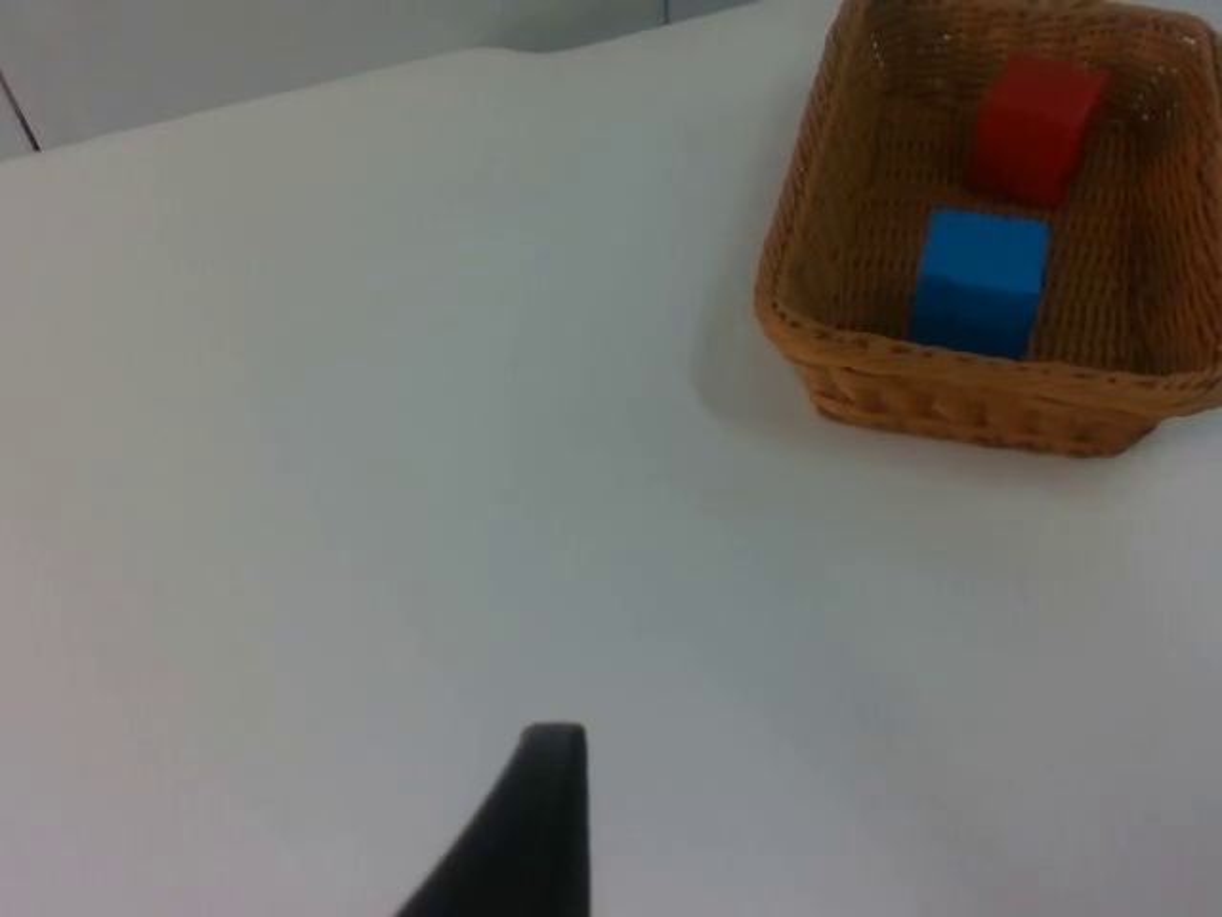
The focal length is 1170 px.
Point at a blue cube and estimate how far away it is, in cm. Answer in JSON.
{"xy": [978, 281], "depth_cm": 48.4}
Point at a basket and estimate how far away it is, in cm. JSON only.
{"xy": [955, 392], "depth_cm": 47.1}
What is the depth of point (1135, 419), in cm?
45.9
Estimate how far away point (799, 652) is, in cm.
44.9
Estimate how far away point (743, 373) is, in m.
0.545
